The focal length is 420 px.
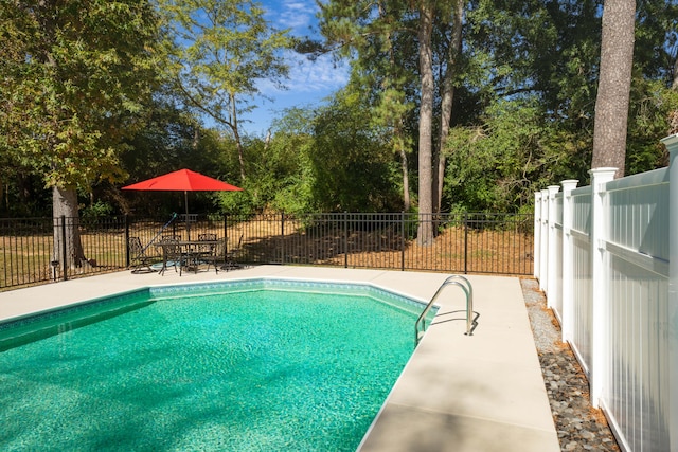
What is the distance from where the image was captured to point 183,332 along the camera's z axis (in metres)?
6.41

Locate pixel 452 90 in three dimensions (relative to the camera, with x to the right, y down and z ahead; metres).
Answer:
(4.19, -4.99, 15.52)

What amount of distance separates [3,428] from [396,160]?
1584 centimetres

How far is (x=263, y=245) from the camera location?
55.2 ft

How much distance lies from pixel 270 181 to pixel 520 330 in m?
15.7

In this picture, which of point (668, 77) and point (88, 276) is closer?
point (88, 276)

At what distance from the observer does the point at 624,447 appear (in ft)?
8.70

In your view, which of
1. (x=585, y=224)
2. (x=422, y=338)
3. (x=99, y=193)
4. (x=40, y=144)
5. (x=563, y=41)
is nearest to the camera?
(x=585, y=224)

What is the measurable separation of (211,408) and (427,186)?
11.1 m

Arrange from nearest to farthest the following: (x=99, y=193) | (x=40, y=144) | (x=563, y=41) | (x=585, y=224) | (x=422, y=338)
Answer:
(x=585, y=224), (x=422, y=338), (x=40, y=144), (x=563, y=41), (x=99, y=193)

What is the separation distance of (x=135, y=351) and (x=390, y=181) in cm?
1323

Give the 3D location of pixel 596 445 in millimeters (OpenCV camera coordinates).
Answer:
(1748, 1486, 2857)

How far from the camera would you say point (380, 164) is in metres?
17.6

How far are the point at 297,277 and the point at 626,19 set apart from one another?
335 inches

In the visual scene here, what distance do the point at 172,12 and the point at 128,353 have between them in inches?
772

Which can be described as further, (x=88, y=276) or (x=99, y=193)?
(x=99, y=193)

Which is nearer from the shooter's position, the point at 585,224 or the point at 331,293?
the point at 585,224

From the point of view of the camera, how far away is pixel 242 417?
3.91 m

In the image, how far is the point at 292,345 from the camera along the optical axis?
5855mm

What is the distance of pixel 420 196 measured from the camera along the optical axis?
1405cm

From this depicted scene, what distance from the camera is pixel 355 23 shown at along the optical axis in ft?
43.5

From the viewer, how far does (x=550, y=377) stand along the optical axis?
4.04m

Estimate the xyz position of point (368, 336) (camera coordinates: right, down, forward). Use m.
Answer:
(0.43, 1.64, 6.29)
